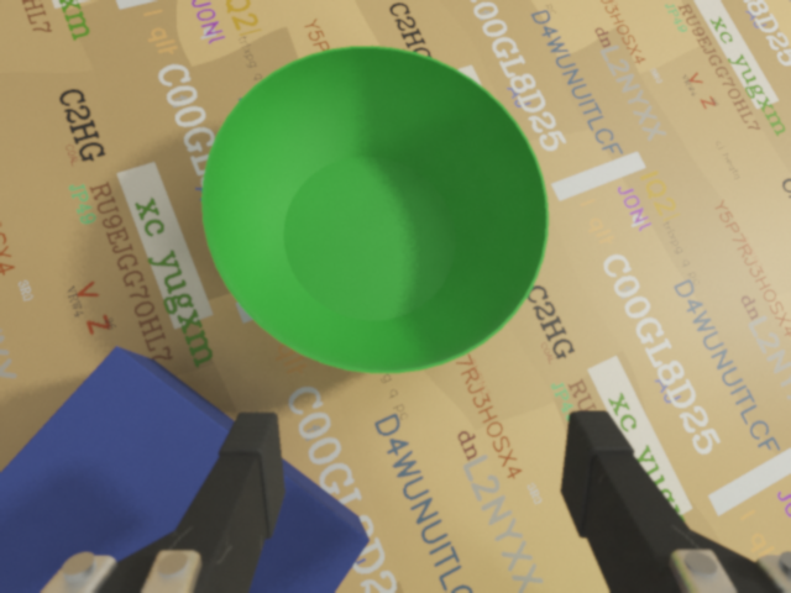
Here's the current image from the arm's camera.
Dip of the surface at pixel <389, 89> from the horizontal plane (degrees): 62°
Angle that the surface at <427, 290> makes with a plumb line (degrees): 89°
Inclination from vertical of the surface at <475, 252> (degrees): 45°
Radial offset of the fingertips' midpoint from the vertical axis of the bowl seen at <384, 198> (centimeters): 8.7cm
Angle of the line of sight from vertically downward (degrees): 15°
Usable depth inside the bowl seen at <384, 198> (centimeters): 4.1cm
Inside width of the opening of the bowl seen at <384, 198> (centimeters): 12.5cm
